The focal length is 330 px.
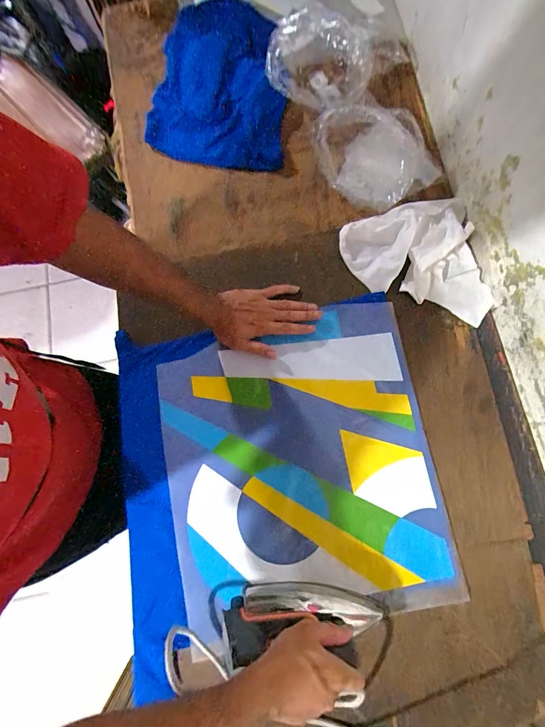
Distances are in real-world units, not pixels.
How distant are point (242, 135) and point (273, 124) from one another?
0.07 metres

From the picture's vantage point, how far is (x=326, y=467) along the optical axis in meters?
0.53

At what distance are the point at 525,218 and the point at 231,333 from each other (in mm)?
471

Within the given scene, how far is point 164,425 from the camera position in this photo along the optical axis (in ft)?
1.80

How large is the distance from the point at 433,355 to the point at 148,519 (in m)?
0.53

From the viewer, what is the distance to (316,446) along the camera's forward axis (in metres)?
0.54

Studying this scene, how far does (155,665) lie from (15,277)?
1.54 meters

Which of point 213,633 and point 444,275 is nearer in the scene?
point 213,633

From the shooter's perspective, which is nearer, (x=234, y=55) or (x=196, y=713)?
(x=196, y=713)

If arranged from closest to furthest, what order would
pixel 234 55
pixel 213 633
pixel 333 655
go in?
pixel 333 655 → pixel 213 633 → pixel 234 55

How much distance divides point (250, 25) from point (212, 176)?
27.5 cm

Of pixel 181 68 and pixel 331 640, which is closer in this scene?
pixel 331 640

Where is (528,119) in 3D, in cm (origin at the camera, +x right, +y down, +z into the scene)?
(34.6, -32.7, 43.3)

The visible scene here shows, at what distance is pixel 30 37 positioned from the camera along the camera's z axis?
1.35m

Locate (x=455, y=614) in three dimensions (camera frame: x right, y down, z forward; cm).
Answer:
(27.0, 36.9, 47.9)

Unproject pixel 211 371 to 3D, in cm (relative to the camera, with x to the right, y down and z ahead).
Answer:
(-10.1, 1.4, 57.0)

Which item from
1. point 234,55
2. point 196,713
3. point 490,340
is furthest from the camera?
point 234,55

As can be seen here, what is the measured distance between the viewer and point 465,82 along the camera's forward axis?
53.9cm

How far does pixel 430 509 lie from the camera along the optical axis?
0.51 metres

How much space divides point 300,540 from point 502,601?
31.3cm

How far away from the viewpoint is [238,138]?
63.4cm

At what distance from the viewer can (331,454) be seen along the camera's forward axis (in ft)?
1.75

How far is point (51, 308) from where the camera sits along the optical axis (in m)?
1.47
